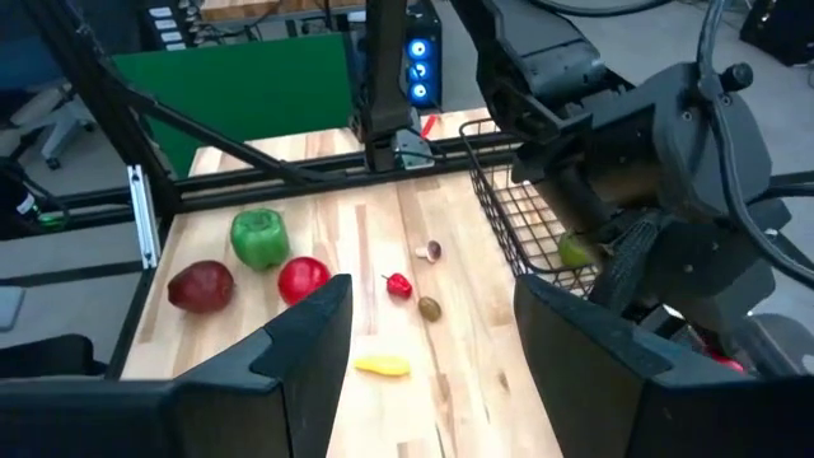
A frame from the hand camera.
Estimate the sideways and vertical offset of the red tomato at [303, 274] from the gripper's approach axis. In the gripper's own frame, pointing the fingers straight at the red tomato at [303, 274] calls for a shift of 13.7 centimeters to the left and 18.0 centimeters down.
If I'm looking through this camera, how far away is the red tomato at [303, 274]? From where the picture was taken, the red tomato at [303, 274] is about 51.3 centimeters away.
